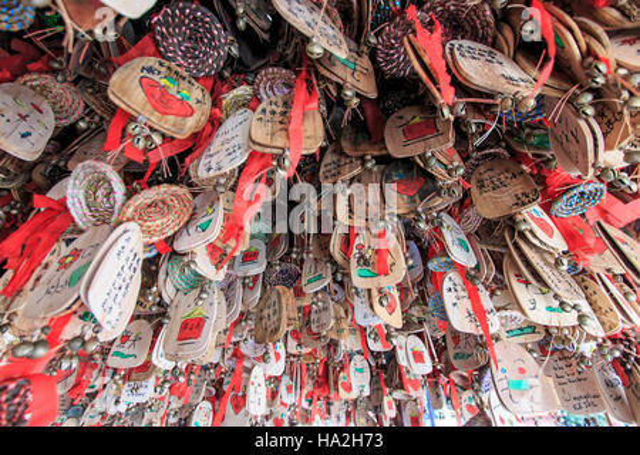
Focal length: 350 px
1. Is distance camera to the wooden prayer tag at (161, 95) smaller than 5 inches? (Y/N)
N.
2. What's the depth of the wooden tag with hole at (114, 279) in this frame?
The wooden tag with hole at (114, 279) sits about 10.9 inches away.
3. Does the camera see the spot at pixel (373, 117) from a shorter distance than the spot at pixel (81, 178)? (Y/N)
N.
4. Does the spot at pixel (32, 391) lie beyond 4 inches of the camera? (Y/N)
Y.
5. From this vantage point, how far off is the spot at pixel (23, 54)?
I'd estimate 13.9 inches.
